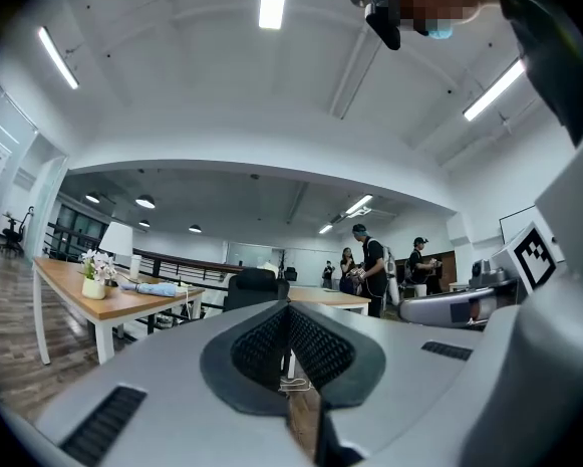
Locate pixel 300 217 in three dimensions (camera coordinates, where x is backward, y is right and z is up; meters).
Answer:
(-5.526, 0.331, 0.590)

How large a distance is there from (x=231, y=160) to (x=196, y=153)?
0.487 m

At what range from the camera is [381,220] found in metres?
4.805

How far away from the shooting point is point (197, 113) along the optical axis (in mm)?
1707

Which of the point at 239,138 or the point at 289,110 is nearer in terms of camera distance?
the point at 239,138

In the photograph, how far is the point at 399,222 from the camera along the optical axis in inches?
161.33

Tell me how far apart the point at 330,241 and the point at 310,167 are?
415.6 cm

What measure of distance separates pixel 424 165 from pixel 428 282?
2.342 meters

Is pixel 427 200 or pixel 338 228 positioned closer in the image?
pixel 427 200

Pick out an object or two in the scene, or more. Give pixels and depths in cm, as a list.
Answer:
- chair [254, 288]: 117.8 cm

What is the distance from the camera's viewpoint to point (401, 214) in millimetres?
4021

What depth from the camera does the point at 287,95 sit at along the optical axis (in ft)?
6.364

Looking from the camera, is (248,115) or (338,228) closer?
(248,115)

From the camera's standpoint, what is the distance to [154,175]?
3.353 m

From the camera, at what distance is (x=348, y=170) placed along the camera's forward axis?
1.807 metres

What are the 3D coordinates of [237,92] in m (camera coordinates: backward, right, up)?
(-1.860, -0.903, 2.318)

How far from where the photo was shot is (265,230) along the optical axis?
17.137ft

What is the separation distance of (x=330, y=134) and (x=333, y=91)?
772mm
